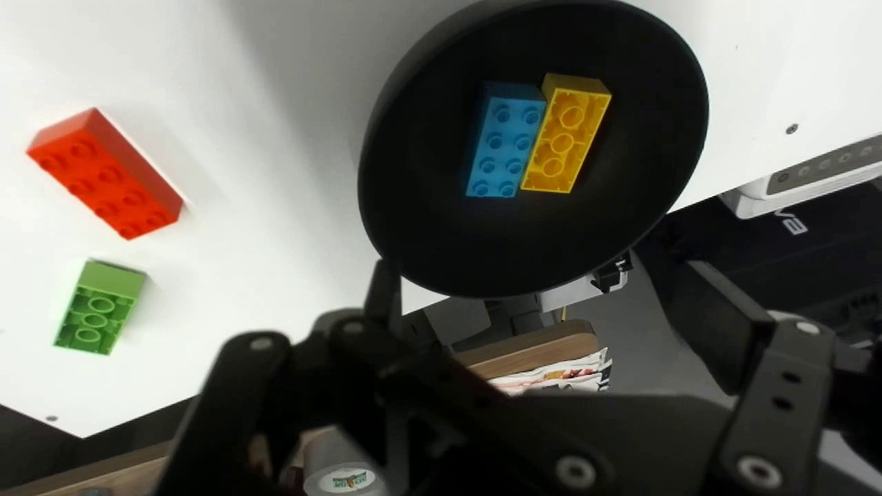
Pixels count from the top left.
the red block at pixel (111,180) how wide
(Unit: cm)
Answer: My estimate is 3.7 cm.
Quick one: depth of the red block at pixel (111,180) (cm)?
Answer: Estimated at 25.1 cm.
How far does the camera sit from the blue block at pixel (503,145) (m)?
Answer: Around 0.269 m.
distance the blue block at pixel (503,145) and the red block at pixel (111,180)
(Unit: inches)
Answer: I get 7.8 in.
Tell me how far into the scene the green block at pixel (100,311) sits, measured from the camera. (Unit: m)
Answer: Roughly 0.306 m.
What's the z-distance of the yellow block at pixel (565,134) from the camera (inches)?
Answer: Close to 10.5 in.
